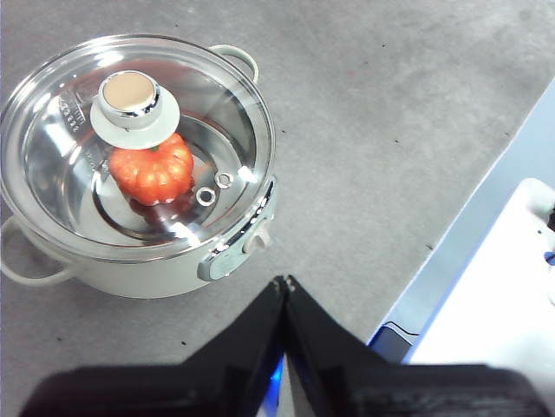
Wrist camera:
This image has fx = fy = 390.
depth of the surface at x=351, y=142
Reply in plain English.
The surface at x=351, y=142 is at a depth of 55.8 cm.
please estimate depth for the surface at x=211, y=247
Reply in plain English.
The camera sees the surface at x=211, y=247 at a depth of 33.7 cm.
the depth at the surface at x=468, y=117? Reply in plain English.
The distance between the lens and the surface at x=468, y=117 is 60.5 cm.
